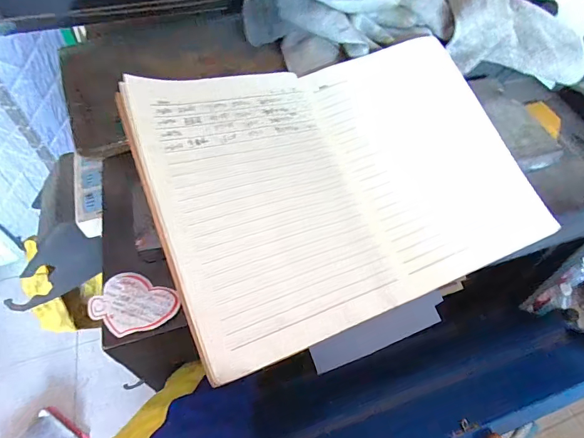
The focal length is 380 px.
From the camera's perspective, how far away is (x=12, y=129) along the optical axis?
48.61 inches

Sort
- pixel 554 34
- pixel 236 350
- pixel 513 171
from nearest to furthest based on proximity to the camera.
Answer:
1. pixel 236 350
2. pixel 513 171
3. pixel 554 34

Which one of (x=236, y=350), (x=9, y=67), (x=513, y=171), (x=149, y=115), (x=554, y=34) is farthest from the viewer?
(x=9, y=67)

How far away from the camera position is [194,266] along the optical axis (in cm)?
28.9

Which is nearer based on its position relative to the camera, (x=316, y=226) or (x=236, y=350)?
(x=236, y=350)

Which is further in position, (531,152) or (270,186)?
(531,152)

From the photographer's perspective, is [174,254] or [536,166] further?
[536,166]

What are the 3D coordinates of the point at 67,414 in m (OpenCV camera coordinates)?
(-0.771, 0.676, 1.375)

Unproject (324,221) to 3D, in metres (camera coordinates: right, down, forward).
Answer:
(0.029, 0.002, 0.329)

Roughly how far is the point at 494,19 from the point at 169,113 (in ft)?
1.155

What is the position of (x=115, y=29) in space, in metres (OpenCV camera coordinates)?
(-0.191, -0.206, 0.430)

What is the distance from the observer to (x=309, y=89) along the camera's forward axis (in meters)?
0.393

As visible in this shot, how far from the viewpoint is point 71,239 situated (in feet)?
1.680

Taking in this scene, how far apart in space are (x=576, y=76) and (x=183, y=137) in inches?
18.69

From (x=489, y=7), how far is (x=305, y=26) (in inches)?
7.71

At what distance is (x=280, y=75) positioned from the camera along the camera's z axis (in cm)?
38.9

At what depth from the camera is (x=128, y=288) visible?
1.098 ft

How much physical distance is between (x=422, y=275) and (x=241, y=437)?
0.224 metres

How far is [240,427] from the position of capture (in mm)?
363

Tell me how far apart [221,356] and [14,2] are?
40.6 cm

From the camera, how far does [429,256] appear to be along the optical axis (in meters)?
0.346

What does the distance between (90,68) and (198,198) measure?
0.212 m

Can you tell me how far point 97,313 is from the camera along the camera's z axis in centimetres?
32.4
